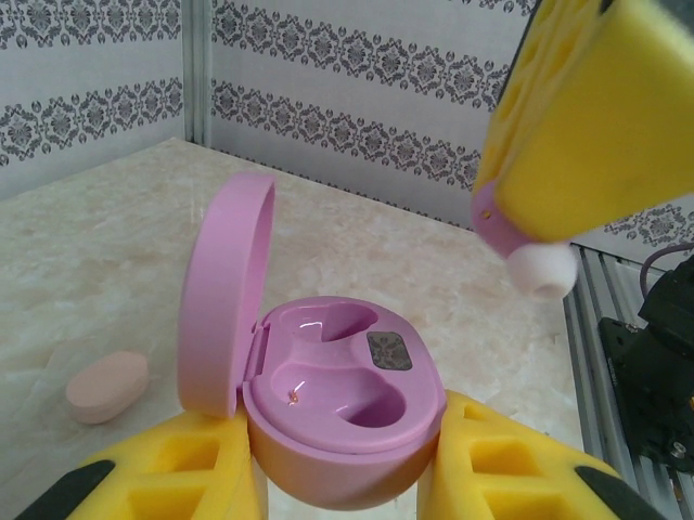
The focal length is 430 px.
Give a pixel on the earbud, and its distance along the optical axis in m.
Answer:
[539, 269], 0.079 m

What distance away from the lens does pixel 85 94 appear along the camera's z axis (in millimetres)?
612

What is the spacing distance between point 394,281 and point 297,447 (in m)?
0.47

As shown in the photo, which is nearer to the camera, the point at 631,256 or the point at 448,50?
the point at 448,50

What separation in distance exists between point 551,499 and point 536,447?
0.01m

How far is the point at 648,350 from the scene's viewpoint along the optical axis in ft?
1.38

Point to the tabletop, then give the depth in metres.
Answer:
[98, 238], 0.501 metres

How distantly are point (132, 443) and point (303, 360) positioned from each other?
1.34 inches

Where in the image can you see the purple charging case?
[336, 417]

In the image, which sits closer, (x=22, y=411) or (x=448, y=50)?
(x=22, y=411)

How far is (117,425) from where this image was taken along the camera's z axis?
0.32 metres

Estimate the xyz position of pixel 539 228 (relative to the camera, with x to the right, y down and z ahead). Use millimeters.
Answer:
(38, -7, 80)

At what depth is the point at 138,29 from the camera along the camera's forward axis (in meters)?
0.66

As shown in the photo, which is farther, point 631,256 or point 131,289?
point 631,256

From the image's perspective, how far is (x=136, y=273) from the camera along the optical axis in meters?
0.46

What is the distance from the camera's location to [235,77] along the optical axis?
786 millimetres

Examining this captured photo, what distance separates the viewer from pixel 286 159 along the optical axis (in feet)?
2.72

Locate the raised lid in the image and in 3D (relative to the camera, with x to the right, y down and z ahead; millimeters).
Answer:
[222,293], at (-16, 4, 60)

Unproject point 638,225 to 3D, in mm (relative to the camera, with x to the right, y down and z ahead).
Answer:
(469, -59, 664)

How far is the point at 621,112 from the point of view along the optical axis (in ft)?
0.21

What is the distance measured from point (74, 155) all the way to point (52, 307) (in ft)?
1.08
